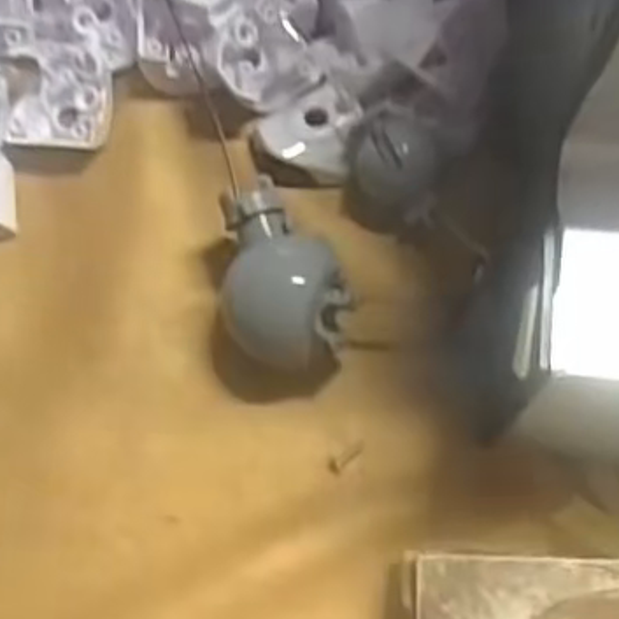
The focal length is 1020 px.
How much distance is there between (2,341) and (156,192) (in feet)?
0.223

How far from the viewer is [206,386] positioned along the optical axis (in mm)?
301

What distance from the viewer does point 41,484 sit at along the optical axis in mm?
290

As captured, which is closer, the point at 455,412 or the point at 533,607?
the point at 533,607

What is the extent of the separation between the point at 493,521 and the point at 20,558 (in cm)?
13.4

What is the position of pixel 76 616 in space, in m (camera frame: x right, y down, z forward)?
(-0.064, 0.084, 0.275)

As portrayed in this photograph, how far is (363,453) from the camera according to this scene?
0.960 ft

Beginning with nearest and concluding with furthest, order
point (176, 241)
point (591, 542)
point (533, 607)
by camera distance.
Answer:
point (533, 607)
point (591, 542)
point (176, 241)

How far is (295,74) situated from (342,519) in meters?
0.142

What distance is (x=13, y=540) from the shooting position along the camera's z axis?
0.283 meters

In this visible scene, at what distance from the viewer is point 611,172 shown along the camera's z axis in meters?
0.269

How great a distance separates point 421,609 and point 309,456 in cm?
5.7

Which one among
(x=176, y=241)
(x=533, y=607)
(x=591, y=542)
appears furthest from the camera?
(x=176, y=241)

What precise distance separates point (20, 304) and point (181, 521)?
84 mm

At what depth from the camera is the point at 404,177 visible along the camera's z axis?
30.5 centimetres

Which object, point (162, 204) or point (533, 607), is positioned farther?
point (162, 204)

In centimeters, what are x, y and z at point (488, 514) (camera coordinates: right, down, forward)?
(5.1, 5.8, 28.5)

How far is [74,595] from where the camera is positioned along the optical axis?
0.909ft

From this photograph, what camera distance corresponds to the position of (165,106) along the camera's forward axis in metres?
0.337

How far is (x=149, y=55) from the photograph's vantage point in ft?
1.071

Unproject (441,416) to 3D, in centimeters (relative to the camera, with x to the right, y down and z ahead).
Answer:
(3.9, 3.1, 29.7)

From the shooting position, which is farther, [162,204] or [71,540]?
[162,204]

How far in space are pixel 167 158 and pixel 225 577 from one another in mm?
136
